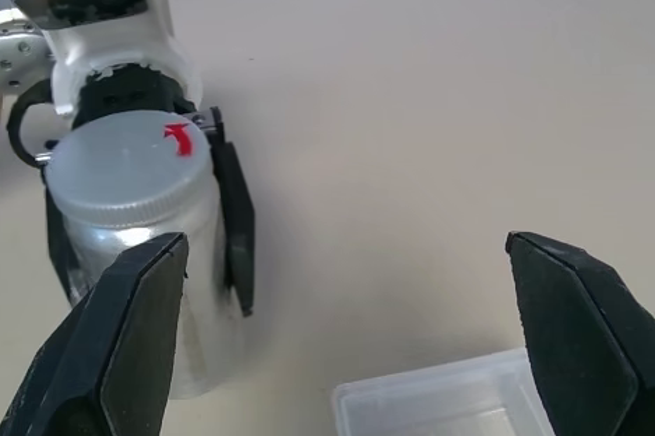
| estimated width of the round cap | 5.0 cm. |
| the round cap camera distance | 16.7 cm. |
